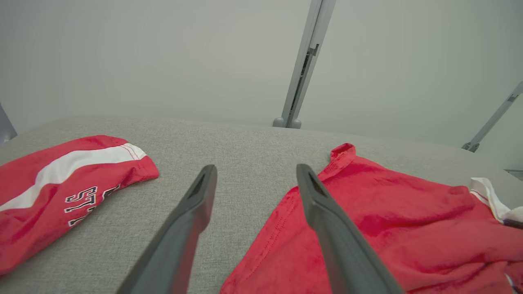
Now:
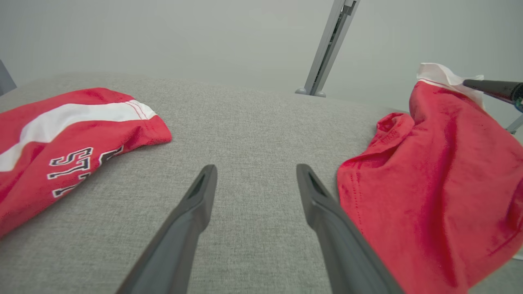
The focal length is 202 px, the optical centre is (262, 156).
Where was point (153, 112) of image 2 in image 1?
[144, 153]
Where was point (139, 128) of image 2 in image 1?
[132, 169]
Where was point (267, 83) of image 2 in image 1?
[247, 114]
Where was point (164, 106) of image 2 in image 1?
[153, 146]
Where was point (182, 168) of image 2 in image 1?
[167, 199]
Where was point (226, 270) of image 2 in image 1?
[199, 274]
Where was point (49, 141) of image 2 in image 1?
[61, 182]
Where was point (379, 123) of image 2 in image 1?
[333, 151]
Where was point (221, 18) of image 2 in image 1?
[204, 61]
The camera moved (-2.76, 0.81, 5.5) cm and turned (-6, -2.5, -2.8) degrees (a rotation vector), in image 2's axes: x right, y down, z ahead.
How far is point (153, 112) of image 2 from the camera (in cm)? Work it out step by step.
Same point in image 1: (144, 153)
Lens distortion: small
With the camera's turn undone = (144, 153) rotated by (6, 2.5, 2.8) degrees = (155, 127)
Disparity in y = 127 - 112 = 15 px
Pixels from centre = 127 - 156 = -29 px
Depth = (focal length * move down - pixels from centre * move ahead) / disparity = (202 * 0.81 - (-29) * 5.5) / 15 = (163.62 - (-159.5)) / 15 = 323.12 / 15 = 21.5 cm
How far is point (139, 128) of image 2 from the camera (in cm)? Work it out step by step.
Same point in image 1: (132, 169)
Lens distortion: small
With the camera's turn undone = (132, 169) rotated by (6, 2.5, 2.8) degrees = (144, 142)
Disparity in y = 142 - 128 = 14 px
Pixels from centre = 142 - 156 = -14 px
Depth = (focal length * move down - pixels from centre * move ahead) / disparity = (202 * 0.81 - (-14) * 5.5) / 14 = (163.62 - (-77)) / 14 = 240.62 / 14 = 17.2 cm
